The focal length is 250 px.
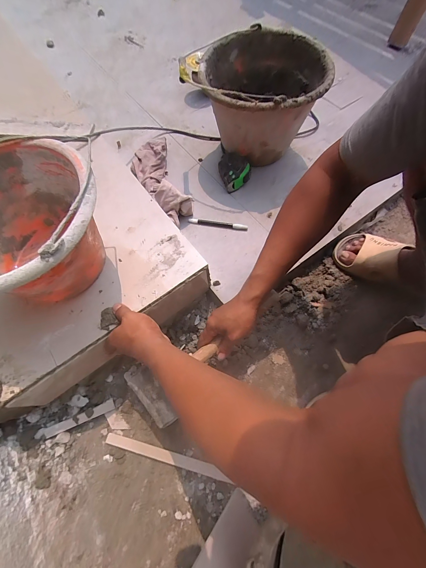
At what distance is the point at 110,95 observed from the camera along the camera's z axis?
809mm

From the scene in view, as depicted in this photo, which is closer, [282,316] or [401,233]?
[282,316]

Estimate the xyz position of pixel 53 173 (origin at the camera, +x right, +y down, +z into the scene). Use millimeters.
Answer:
(-255, -176, 401)

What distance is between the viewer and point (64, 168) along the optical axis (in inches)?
15.08

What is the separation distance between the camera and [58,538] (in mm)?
405

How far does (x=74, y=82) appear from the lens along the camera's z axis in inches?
32.23

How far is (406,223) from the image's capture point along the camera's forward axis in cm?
66.2

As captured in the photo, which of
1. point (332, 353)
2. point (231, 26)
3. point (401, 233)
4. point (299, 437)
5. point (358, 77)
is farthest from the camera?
point (231, 26)

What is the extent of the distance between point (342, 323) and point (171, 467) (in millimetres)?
467

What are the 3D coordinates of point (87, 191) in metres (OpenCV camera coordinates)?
(-0.161, -0.119, 0.322)

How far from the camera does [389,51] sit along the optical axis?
2.926 feet

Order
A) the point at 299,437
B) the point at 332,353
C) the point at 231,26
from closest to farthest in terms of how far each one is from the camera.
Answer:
the point at 299,437, the point at 332,353, the point at 231,26

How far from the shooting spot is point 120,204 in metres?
0.520

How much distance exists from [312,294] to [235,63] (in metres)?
0.592

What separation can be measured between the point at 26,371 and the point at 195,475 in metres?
0.353

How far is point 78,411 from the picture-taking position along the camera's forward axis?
0.500 m

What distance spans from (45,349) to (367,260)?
66.5cm

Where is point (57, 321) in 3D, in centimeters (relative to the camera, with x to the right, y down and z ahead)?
(-26.5, 6.4, 42.6)

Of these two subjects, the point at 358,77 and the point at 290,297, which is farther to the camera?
the point at 358,77

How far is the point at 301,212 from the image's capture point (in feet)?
1.241

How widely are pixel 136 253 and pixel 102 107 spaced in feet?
2.033

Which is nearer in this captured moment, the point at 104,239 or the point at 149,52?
the point at 104,239

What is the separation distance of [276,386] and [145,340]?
0.322m
